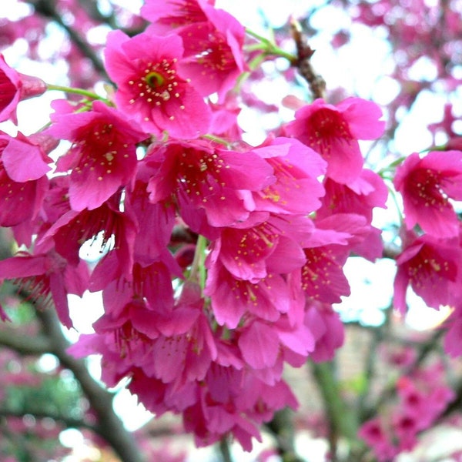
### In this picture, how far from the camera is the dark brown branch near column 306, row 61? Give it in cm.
around 24.4 cm

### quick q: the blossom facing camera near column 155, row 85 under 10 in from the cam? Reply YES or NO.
YES

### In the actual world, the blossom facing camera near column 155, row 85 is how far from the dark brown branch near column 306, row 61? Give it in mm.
around 52 mm

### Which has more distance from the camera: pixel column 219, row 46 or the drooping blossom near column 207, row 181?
pixel column 219, row 46

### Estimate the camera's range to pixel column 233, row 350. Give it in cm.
around 21.7 cm

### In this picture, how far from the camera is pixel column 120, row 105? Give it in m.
around 0.198 m

